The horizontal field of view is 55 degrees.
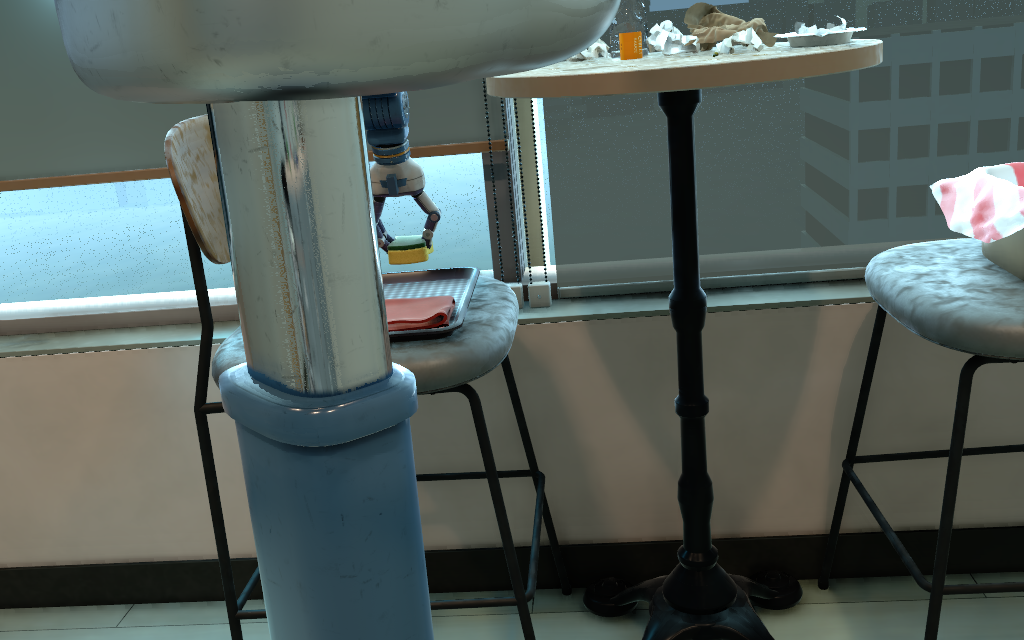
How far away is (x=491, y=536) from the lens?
6.738 feet

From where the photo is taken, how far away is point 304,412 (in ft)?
2.337

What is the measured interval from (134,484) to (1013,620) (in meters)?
1.765

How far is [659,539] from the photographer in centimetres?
202.6

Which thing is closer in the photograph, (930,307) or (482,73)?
(482,73)

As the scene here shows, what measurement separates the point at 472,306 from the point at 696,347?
0.379 metres

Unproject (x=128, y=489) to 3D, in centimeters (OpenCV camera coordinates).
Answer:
(-81.5, 36.0, 208.8)

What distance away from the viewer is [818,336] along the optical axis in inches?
73.81

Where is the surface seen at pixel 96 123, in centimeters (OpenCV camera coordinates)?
(-83.3, -39.4, 196.9)

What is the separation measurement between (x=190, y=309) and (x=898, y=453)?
4.784 feet

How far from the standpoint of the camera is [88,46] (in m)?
0.671

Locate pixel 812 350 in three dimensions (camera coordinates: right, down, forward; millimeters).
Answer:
(576, 58, 1884)

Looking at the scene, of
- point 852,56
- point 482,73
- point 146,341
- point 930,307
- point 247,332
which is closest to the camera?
point 482,73

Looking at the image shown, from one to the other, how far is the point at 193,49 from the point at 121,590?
6.141ft

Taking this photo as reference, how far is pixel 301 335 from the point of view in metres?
0.719

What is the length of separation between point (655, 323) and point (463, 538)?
2.010 ft

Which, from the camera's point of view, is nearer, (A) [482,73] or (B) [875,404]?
(A) [482,73]

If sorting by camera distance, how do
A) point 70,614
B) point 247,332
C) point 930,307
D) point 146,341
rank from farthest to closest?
point 70,614 > point 146,341 > point 930,307 > point 247,332

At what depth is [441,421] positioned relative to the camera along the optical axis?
6.517 feet

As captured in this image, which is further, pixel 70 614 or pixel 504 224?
pixel 70 614

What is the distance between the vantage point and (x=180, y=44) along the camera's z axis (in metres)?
0.575

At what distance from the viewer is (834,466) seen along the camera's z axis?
1.950 m

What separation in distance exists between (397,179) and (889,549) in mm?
1239
